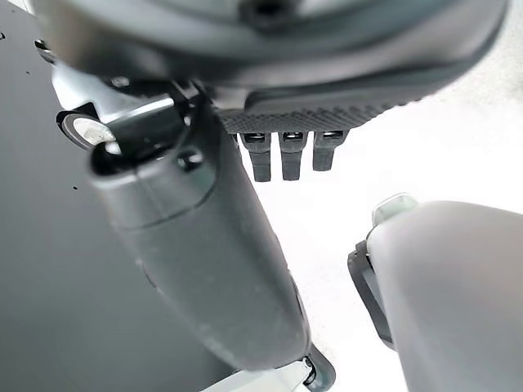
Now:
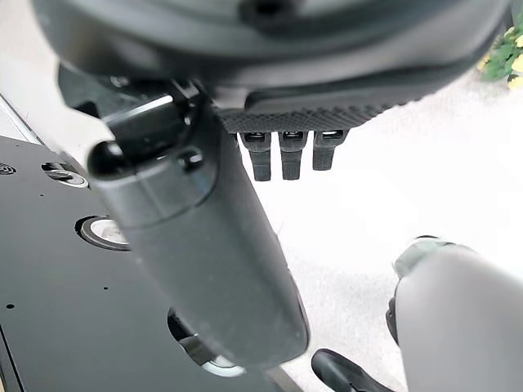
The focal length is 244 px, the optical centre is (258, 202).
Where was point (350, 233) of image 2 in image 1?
[338, 210]
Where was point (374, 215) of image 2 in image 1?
[369, 199]
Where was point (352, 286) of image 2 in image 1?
[322, 260]
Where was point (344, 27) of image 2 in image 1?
on the gripper
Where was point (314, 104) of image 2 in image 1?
on the gripper
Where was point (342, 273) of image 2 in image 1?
[317, 247]
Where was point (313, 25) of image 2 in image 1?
on the gripper
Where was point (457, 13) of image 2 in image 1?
on the gripper
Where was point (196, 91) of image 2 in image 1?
on the gripper
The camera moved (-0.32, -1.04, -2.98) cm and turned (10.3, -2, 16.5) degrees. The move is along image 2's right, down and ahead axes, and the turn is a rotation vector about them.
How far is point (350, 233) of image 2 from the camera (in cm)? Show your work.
In image 1: (338, 210)
Lens distortion: small
Corrected for the turn = (338, 210) rotated by (-10.3, 2, -16.5) degrees = (354, 229)
Shift in x = 354 - 350 = 4 px, too small to triangulate
Depth by eye: about 49.5 cm
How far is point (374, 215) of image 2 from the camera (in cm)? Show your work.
In image 1: (369, 199)
Lens distortion: small
Corrected for the turn = (369, 199) rotated by (-10.3, 2, -16.5) degrees = (380, 209)
Shift in x = 380 - 374 = 6 px, too small to triangulate
Depth by eye: about 47.6 cm
